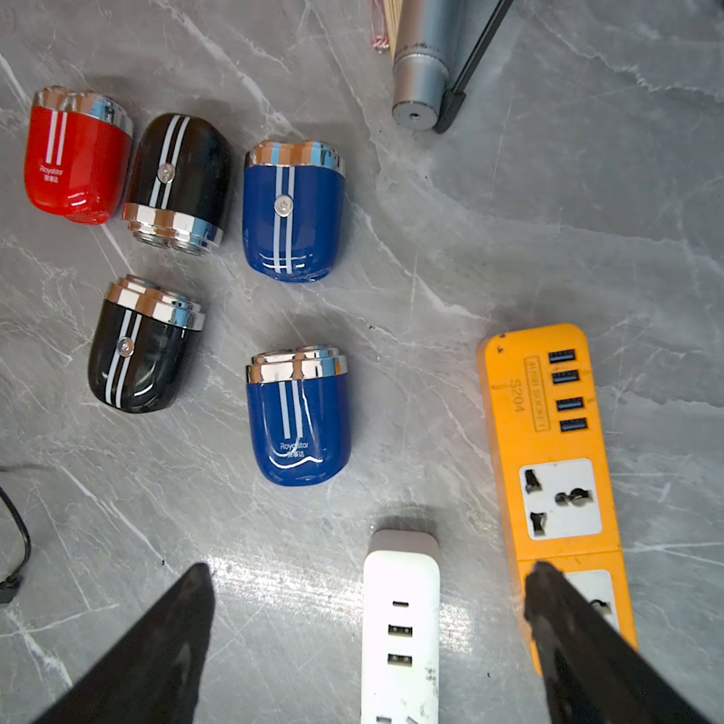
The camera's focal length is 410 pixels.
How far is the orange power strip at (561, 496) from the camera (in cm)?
18.9
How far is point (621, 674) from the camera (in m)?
0.064
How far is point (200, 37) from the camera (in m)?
0.259
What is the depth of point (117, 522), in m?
0.261
